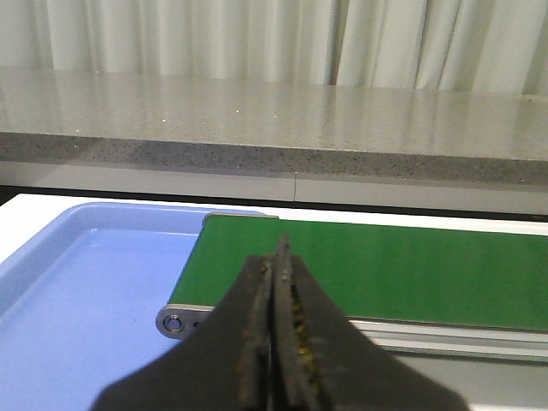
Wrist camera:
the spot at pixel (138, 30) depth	114cm.
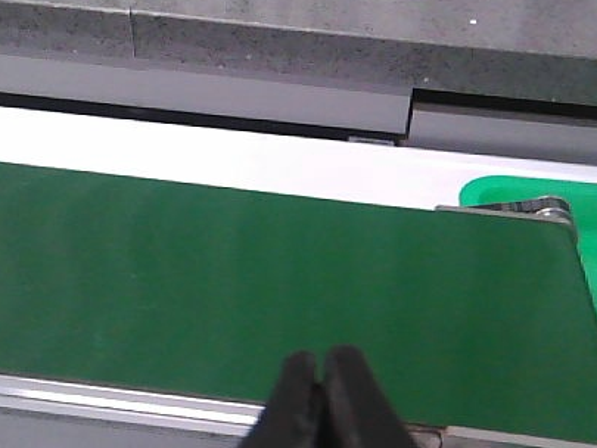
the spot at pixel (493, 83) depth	55cm.
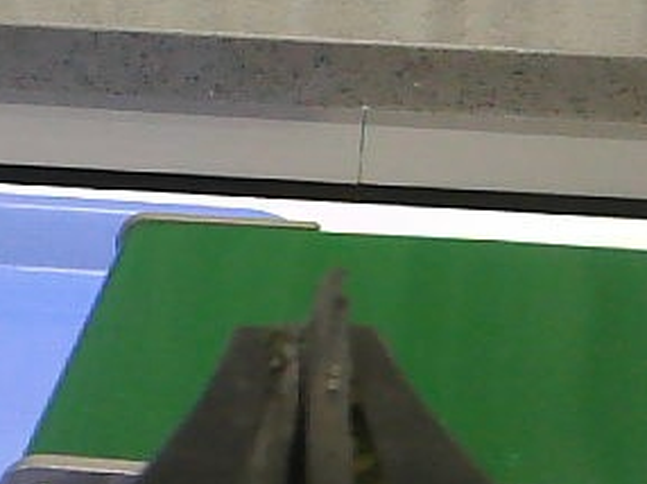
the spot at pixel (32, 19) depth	60cm.
